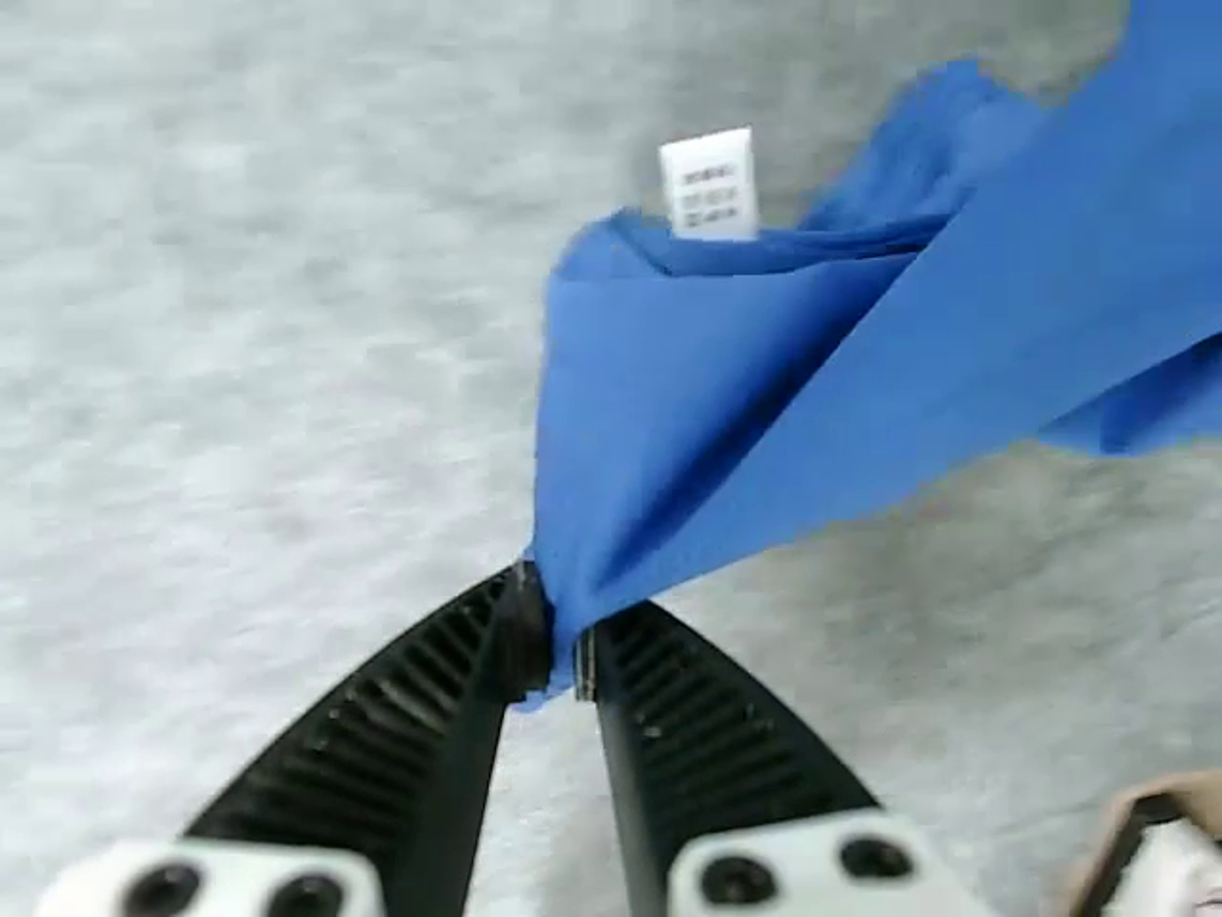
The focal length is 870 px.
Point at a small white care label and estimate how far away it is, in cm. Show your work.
Pixel: (707, 184)
Opposite edges: (664, 191), (755, 183)
Apparent size = sqrt((755 - 664)^2 + (191 - 183)^2) = 91 px
Real size ≈ 2.2 cm
Distance = focal length * real size / apparent size = 870 * 2.2 / 91 = 21.0 cm
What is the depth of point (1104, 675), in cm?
25.9
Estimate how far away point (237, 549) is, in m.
0.25
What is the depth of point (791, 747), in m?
0.09
